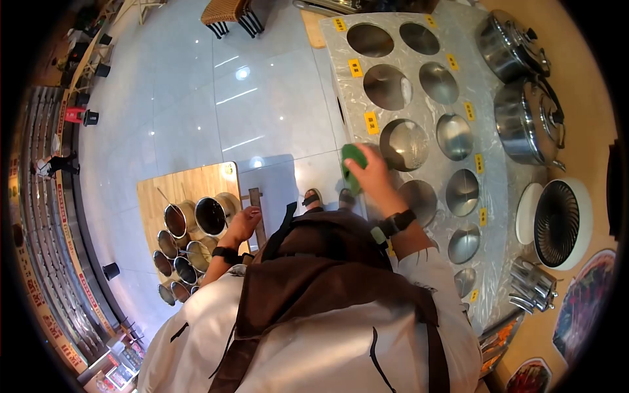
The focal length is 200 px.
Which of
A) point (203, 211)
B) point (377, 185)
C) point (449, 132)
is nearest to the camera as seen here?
point (377, 185)

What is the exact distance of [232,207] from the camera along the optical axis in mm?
806

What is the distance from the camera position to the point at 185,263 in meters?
0.80

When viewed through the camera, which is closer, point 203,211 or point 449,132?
point 449,132

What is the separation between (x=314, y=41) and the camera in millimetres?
667

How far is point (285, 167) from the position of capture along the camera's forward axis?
1.32 meters

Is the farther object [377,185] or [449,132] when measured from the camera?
[449,132]

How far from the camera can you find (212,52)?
1.32 m

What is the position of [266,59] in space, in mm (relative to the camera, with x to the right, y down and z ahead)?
(-392, -1028, 1315)

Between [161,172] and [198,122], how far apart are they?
2.118 feet

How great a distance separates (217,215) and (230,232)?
1.417 feet

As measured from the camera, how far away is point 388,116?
1.647 feet

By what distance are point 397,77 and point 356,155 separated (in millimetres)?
406

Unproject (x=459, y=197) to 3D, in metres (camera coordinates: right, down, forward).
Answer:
(0.564, 0.030, 0.648)

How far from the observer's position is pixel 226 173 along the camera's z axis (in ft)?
2.61

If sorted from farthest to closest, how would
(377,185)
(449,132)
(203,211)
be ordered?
(203,211)
(449,132)
(377,185)

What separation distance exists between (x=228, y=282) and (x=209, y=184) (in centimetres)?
74.0

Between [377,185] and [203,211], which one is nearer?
[377,185]

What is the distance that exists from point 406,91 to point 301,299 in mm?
695

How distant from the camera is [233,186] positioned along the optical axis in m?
0.80

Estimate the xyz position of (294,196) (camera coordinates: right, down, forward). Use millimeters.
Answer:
(-143, 39, 1319)

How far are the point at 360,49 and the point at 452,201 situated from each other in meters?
0.67

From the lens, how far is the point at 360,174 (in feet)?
1.36
